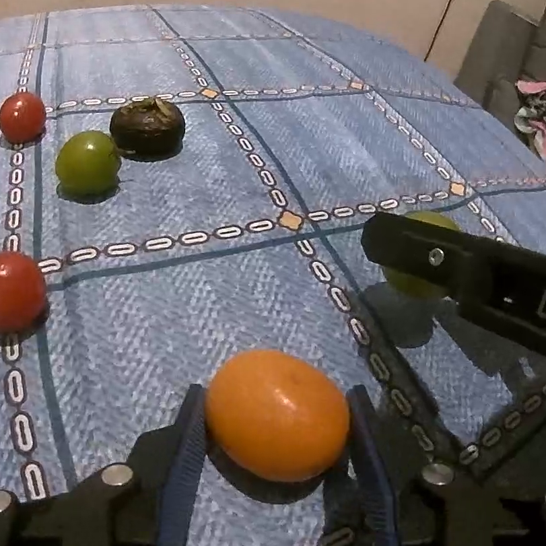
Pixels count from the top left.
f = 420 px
please estimate depth for the orange at pixel (279,425)
a) 0.060 m
b) 0.100 m
b)
How wide does the orange at pixel (279,425) measure?
a) 0.041 m
b) 0.058 m
a)
What distance is the blue cloth-covered table at pixel (158,323) from the camera at?
a) 0.559 m
b) 0.140 m
c) 0.280 m
b)
